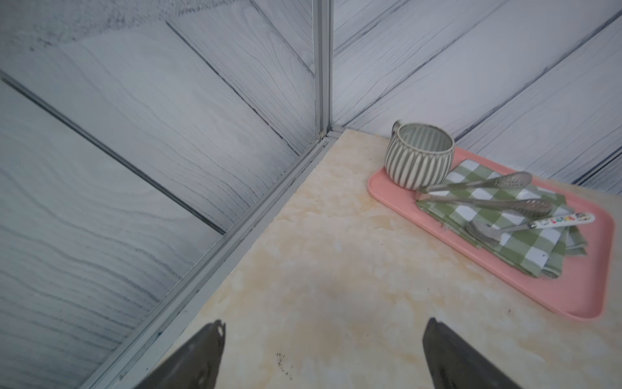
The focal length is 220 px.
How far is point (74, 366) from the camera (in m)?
0.233
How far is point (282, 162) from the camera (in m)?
0.450
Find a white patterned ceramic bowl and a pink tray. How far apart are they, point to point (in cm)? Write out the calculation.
White patterned ceramic bowl: pixel (420, 151), depth ≈ 30.9 cm
Pink tray: pixel (573, 295), depth ≈ 24.6 cm
Offset across the image ≈ 22.2 cm
Depth offset = 30.9 − 24.6 = 6.3 cm
Total distance = √(offset across the image² + depth offset²) = √(22.2² + 6.3²) = 23.1 cm
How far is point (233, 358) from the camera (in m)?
0.217
